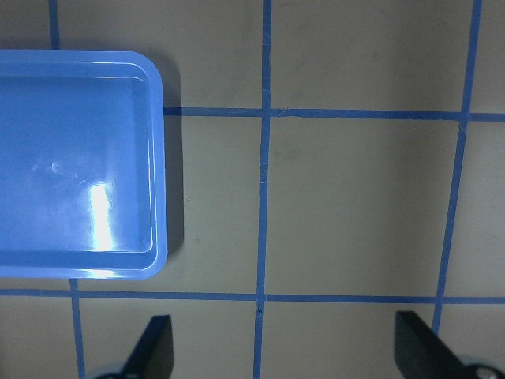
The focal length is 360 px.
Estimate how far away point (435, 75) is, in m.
0.428
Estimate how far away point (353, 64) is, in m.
0.426
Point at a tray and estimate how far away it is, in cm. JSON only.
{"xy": [70, 158], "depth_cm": 44.5}
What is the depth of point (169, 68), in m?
0.426
